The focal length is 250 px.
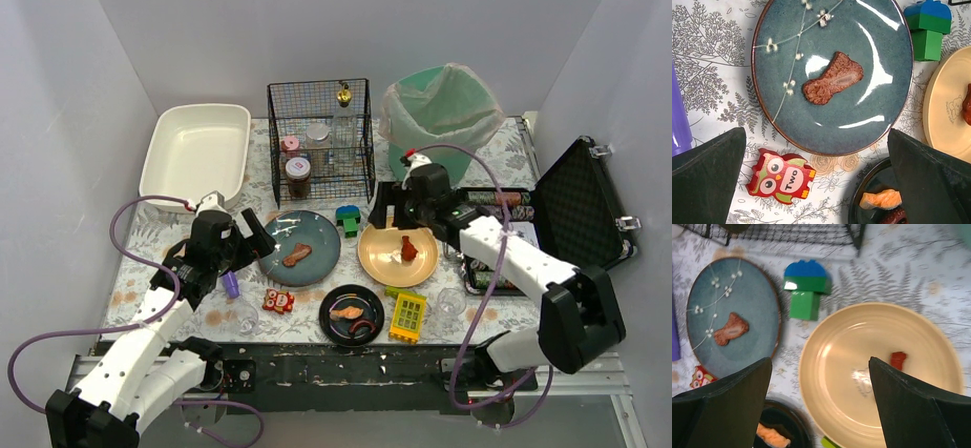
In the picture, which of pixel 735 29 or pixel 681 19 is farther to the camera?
pixel 735 29

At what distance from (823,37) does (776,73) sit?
73 millimetres

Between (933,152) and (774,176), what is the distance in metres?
0.196

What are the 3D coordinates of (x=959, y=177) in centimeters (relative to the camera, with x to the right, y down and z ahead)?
(4.4, 2.1, 7.8)

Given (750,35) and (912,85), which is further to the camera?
(912,85)

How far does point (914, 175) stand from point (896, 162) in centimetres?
2.5

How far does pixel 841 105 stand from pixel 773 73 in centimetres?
9.5

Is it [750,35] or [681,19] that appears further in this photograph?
[750,35]

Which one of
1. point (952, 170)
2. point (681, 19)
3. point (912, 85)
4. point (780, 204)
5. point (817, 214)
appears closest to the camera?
point (952, 170)

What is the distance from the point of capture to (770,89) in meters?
0.246

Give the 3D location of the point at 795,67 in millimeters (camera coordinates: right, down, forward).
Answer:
(-28, -49, 267)

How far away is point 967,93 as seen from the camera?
0.419m

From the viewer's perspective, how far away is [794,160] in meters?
0.274

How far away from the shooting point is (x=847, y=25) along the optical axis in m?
0.289

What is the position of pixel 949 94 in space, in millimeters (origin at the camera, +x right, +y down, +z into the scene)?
(211, -29, 401)

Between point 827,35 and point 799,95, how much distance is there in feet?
0.254

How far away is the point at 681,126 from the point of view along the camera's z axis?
0.693ft

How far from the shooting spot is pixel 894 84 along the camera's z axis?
1.065ft

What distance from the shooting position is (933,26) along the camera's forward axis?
0.325 metres

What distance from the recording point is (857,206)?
333 millimetres

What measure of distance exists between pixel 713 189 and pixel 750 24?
190mm

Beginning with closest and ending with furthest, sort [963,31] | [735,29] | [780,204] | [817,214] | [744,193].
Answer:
[735,29] < [744,193] < [780,204] < [817,214] < [963,31]

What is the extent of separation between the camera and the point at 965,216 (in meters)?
0.073
